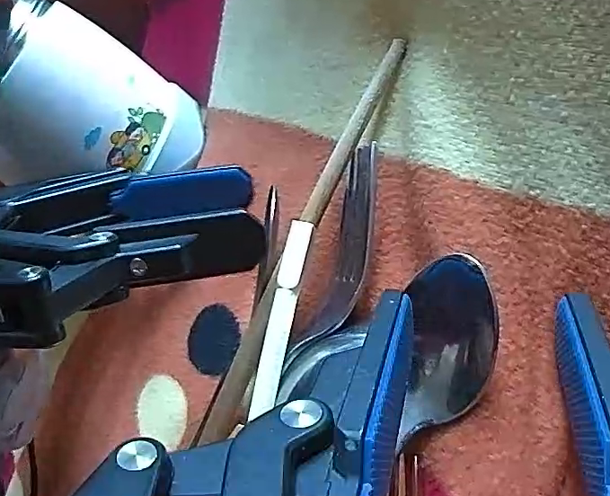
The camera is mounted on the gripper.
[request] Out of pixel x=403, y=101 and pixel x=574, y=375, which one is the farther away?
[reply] pixel x=403, y=101
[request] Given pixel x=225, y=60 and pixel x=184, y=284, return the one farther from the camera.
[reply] pixel x=225, y=60
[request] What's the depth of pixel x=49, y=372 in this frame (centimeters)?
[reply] 32.3
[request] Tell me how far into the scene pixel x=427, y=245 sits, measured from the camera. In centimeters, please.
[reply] 15.5
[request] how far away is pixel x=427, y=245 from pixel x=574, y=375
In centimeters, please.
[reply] 6.9
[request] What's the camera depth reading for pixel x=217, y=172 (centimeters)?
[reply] 23.0
